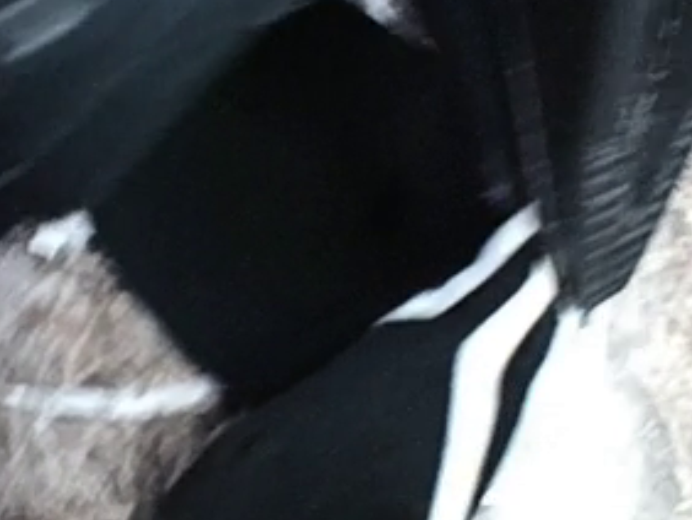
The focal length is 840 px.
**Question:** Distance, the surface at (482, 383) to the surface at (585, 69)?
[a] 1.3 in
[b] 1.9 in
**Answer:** b

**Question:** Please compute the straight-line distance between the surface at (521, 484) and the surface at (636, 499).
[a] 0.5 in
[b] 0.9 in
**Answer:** b

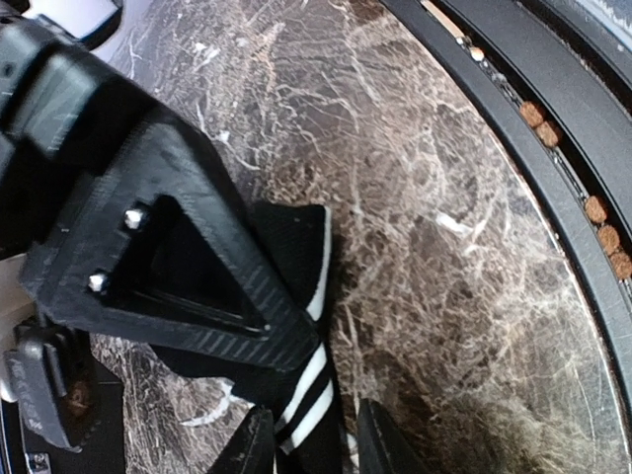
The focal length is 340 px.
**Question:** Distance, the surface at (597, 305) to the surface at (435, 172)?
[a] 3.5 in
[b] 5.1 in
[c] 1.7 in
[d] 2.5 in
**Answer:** d

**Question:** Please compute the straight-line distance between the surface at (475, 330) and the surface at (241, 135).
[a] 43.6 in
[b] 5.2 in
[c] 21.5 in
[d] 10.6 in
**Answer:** b

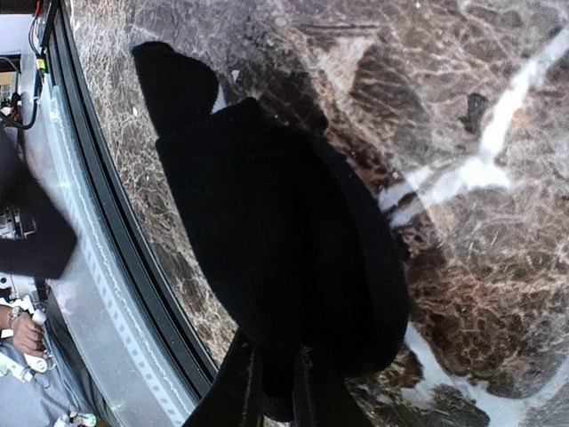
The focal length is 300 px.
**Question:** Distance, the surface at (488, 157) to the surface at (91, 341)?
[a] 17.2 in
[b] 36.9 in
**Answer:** a

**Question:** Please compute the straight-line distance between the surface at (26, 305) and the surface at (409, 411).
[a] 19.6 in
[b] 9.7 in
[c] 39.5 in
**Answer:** c

